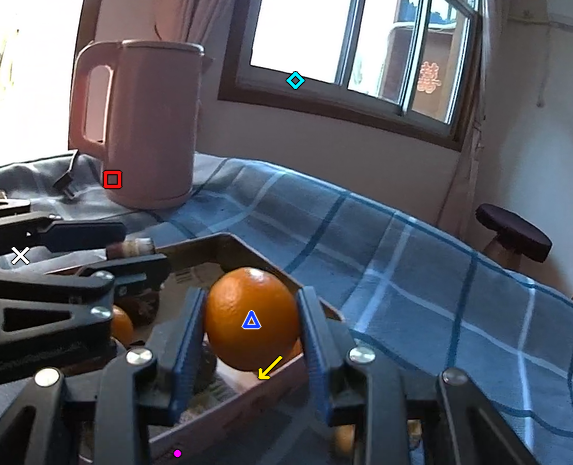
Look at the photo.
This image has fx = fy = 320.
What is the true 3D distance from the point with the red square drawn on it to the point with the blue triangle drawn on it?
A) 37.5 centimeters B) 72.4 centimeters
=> A) 37.5 centimeters
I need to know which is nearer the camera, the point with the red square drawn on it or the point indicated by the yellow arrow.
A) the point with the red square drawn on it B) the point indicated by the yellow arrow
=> B) the point indicated by the yellow arrow
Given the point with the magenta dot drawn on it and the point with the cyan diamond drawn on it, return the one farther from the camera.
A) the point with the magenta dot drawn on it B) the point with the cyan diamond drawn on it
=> B) the point with the cyan diamond drawn on it
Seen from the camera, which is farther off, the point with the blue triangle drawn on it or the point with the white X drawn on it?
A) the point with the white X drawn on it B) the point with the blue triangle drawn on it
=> A) the point with the white X drawn on it
